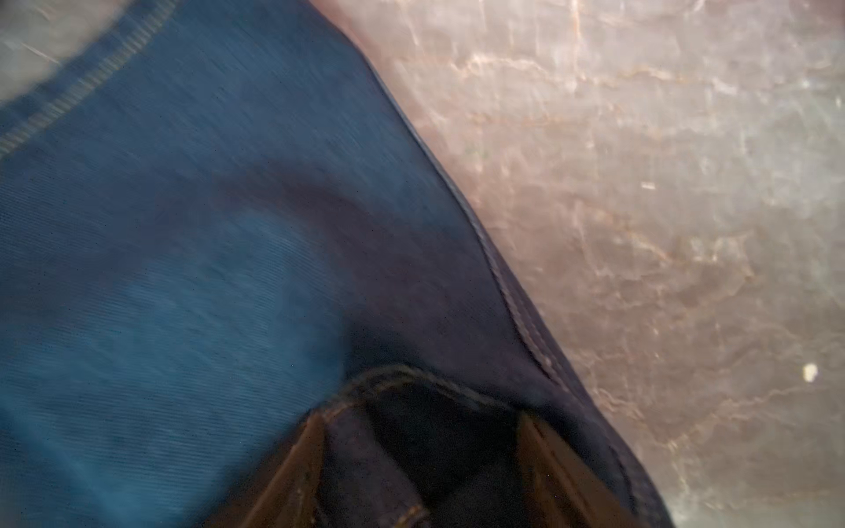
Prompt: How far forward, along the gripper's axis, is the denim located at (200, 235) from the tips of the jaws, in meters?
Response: 0.032 m.

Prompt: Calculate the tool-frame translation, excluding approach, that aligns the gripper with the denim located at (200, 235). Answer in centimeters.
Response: 7.6 cm to the left and 4.9 cm up.

